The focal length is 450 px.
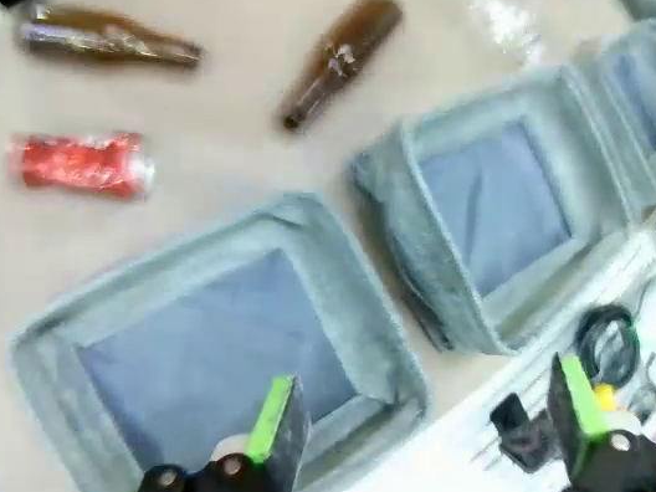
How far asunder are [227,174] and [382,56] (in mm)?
223

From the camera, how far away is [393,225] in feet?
1.240

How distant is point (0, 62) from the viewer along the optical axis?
1.156 feet

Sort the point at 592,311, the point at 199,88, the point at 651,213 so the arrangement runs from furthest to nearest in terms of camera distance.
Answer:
the point at 592,311, the point at 651,213, the point at 199,88

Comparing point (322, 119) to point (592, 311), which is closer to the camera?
point (322, 119)

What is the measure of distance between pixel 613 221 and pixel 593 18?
42.1 cm

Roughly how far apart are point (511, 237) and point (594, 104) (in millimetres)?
235

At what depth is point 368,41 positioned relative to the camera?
419 mm

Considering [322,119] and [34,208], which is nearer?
[34,208]

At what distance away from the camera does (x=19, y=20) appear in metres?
0.363

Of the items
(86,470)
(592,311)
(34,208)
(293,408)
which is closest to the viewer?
(293,408)

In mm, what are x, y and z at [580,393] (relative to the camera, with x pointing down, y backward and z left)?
(39, -102, -67)

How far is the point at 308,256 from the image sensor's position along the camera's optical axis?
40.4cm

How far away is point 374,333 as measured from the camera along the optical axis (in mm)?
396

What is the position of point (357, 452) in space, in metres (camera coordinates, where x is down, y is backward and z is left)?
(0.167, -0.337, -0.023)

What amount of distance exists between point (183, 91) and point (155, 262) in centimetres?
17.6

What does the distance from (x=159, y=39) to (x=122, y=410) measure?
33.2cm

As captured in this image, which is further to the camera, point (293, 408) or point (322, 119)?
point (322, 119)

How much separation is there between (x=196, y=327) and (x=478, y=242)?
297 mm

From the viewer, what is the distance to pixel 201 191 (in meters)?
0.396

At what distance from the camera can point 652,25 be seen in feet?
1.831

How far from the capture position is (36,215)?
1.141 feet

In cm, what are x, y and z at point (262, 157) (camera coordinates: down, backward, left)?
(-8.4, -41.8, 6.2)
